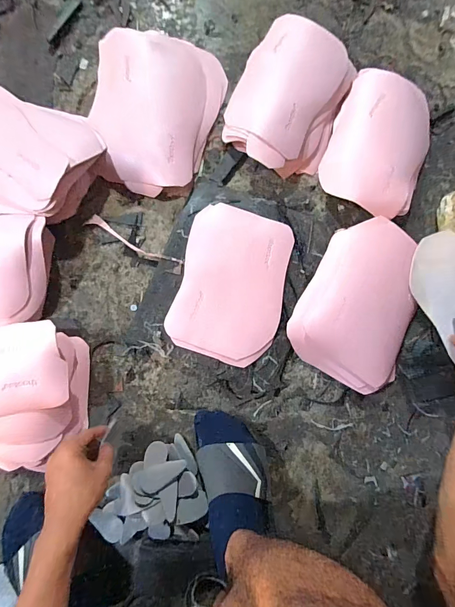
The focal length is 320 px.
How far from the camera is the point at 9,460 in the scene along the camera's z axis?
50.5 cm

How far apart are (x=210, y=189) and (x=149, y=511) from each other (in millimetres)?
539

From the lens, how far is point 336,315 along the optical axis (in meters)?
0.550

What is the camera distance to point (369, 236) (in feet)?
1.884

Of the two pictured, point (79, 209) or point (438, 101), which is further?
point (438, 101)

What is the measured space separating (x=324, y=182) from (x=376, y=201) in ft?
0.328

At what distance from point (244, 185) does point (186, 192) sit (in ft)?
0.365

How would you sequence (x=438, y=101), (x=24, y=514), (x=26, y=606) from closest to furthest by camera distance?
(x=26, y=606)
(x=24, y=514)
(x=438, y=101)

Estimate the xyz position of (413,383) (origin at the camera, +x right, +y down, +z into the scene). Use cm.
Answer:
(33.2, 14.3, 58.1)

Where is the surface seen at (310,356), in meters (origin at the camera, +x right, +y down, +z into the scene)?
(0.143, 0.093, 0.563)

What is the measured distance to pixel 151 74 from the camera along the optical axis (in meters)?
0.567

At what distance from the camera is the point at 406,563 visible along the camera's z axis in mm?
542

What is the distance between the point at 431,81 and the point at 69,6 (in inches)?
28.32

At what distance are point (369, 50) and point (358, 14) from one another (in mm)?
81

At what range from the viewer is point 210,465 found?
0.492 meters

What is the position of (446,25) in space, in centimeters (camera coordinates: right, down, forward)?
(46.2, -58.6, 68.4)

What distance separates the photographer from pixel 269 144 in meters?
0.566

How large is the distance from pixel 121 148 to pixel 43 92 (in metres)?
0.180

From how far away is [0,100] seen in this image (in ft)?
1.807

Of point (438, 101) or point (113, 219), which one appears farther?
point (438, 101)

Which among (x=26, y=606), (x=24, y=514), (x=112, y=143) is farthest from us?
(x=112, y=143)

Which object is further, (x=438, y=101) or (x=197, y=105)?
(x=438, y=101)

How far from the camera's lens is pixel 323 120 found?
0.604 m
